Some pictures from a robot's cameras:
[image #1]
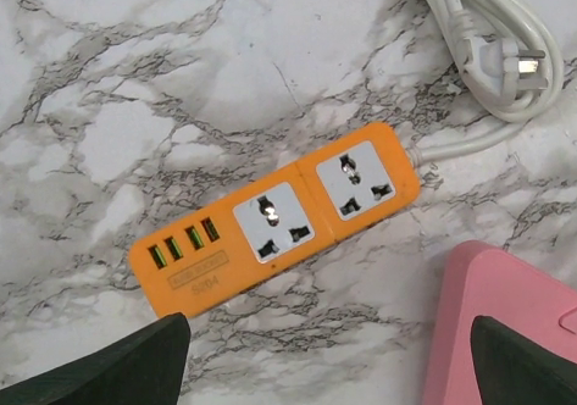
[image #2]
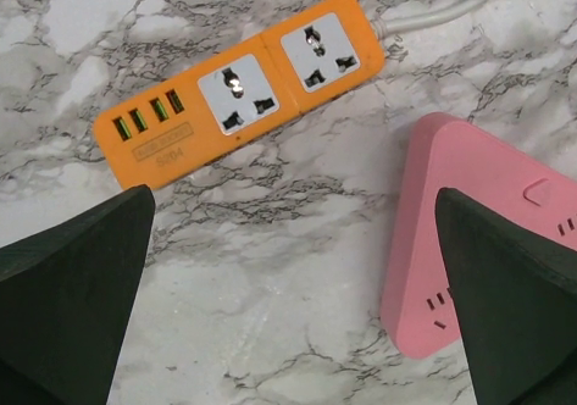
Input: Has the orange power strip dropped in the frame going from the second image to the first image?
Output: yes
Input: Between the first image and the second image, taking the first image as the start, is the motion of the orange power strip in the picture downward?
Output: no
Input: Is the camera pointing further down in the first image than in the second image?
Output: no
